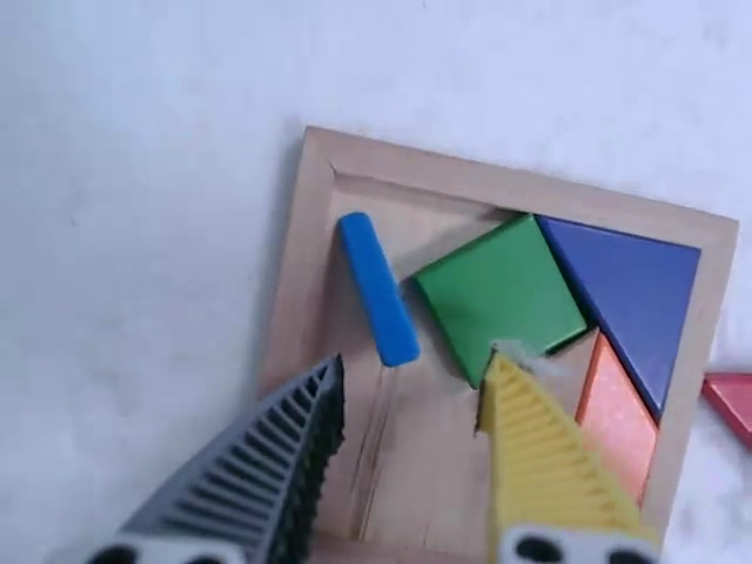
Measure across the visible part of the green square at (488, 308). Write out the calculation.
Real size ≈ 3.4 cm
Edge pixels: (443, 333), (559, 270)
Apparent size = √((559 - 443)² + (333 - 270)²) = 132 px
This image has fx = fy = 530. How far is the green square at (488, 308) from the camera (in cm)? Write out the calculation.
Distance from the camera = focal length × real size / apparent size = 530 × 3.4 / 132 = 13.7 cm
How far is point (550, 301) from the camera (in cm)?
14.0
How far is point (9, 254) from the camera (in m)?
0.14
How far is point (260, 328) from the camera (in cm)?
14.4
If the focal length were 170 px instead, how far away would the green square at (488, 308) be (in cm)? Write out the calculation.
Distance from the camera = focal length × real size / apparent size = 170 × 3.4 / 132 = 4.4 cm
